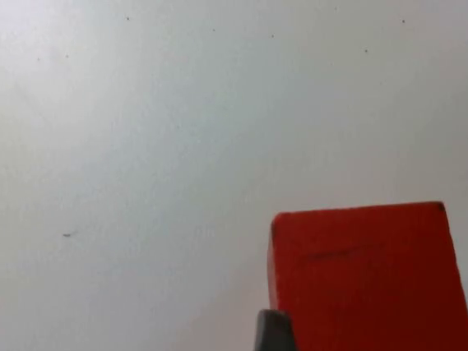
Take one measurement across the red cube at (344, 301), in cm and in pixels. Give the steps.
Real size ≈ 4.6 cm
Opposite edges: (276, 307), (463, 291)
Size in the image = sqrt((463 - 276)^2 + (307 - 291)^2) = 188 px
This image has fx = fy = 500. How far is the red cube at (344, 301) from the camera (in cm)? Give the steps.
Distance = focal length * real size / size in the image = 500 * 4.6 / 188 = 12.2 cm
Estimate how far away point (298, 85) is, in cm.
21.8
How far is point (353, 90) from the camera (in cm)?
21.5
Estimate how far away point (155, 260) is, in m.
0.193
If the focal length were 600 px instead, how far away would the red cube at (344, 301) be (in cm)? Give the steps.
Distance = focal length * real size / size in the image = 600 * 4.6 / 188 = 14.7 cm
